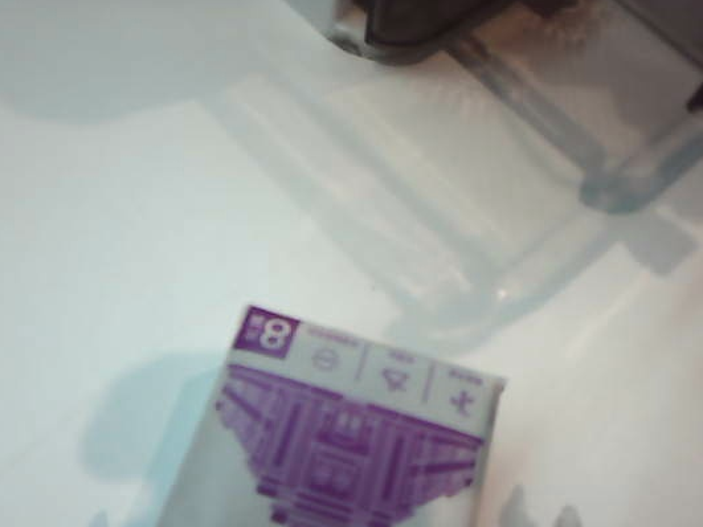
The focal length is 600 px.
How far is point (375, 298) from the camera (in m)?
0.15
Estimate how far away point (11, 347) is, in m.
0.14
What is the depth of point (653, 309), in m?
0.16
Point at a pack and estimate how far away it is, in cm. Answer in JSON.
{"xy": [327, 499], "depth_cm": 10.2}
